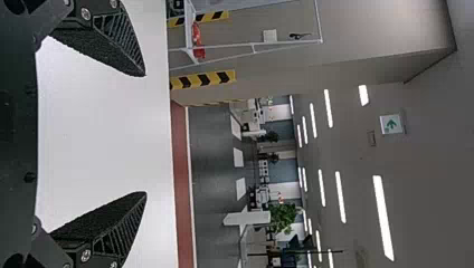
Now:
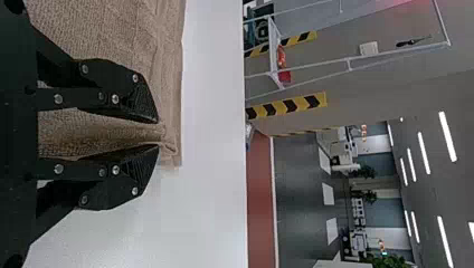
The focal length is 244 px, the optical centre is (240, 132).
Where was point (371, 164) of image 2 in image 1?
[275, 130]
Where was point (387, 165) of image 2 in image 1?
[288, 131]
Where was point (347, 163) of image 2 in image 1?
[255, 129]
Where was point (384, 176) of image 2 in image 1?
[285, 140]
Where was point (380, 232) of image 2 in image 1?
[280, 187]
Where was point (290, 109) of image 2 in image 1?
[203, 83]
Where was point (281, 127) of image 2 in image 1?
[195, 99]
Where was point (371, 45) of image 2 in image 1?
[272, 32]
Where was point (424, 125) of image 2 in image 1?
[314, 98]
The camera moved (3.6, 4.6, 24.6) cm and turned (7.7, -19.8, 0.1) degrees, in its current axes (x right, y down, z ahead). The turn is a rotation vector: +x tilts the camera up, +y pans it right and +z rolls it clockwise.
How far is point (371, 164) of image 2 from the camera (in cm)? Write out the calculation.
Same point in image 1: (275, 130)
Lens distortion: small
Without the rotation = (275, 130) rotated by (-7.7, 19.8, -0.1) degrees = (370, 165)
Shift in x = 370 - 371 = -1 px, too small to triangulate
Depth ~ 1213.1 cm
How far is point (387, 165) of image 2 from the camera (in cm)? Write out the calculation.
Same point in image 1: (288, 131)
Lens distortion: small
Without the rotation = (288, 131) rotated by (-7.7, 19.8, -0.1) degrees = (387, 166)
Shift in y = 166 - 165 = 1 px, too small to triangulate
Depth ~ 1182.7 cm
